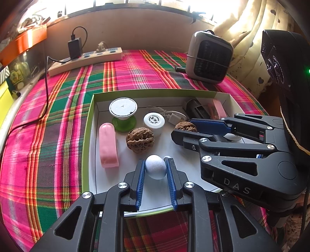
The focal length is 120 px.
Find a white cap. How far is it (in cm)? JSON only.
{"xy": [154, 121], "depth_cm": 14.6}
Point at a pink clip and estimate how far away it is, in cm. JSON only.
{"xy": [107, 145], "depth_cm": 11.3}
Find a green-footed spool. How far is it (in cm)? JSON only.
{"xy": [123, 114], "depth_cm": 12.9}
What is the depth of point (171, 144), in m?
0.152
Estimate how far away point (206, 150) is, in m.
0.092
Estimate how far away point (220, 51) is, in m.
0.204
